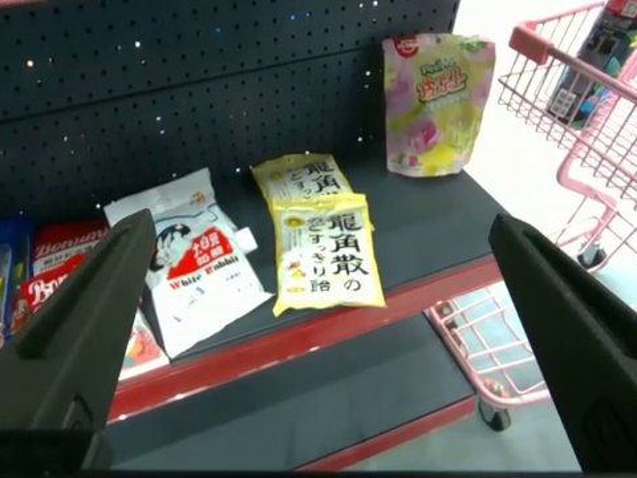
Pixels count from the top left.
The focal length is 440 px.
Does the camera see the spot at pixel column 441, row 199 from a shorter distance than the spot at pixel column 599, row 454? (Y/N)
N
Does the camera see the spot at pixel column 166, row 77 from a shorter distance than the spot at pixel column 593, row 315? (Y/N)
N
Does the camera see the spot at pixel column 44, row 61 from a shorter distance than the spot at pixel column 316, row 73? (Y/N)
Y
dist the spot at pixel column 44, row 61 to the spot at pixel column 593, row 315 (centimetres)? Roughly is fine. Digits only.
57
